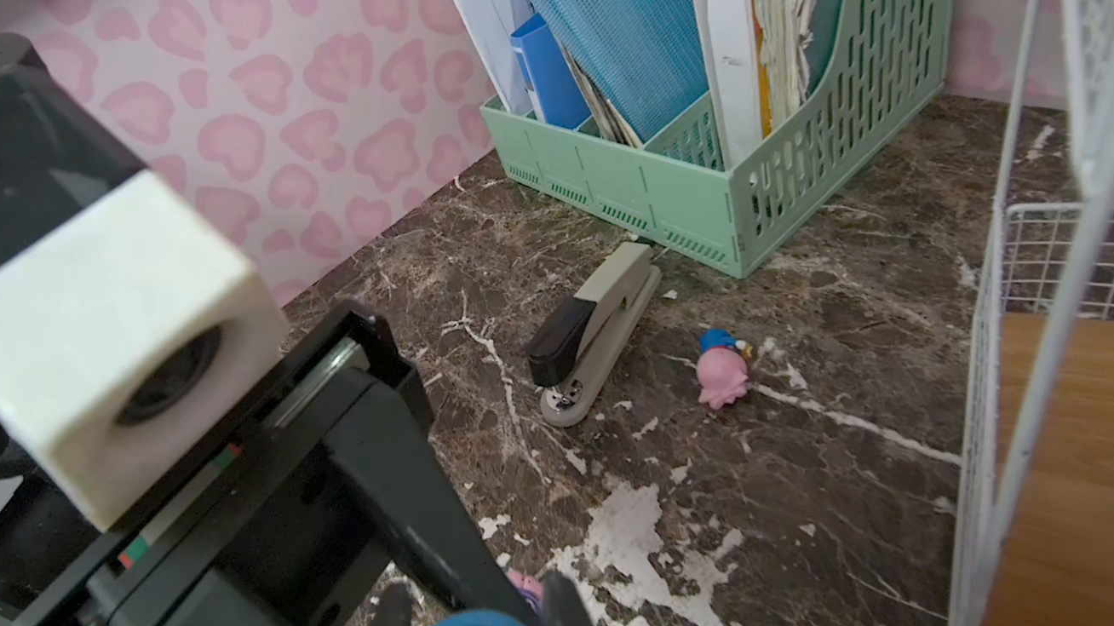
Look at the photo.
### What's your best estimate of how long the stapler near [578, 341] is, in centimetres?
about 14.0 cm

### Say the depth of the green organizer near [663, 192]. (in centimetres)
about 44.5 cm

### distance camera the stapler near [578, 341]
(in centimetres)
about 39.5 cm

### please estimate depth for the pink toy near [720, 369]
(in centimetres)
about 36.0 cm

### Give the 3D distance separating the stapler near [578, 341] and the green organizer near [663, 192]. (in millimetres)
about 138 mm

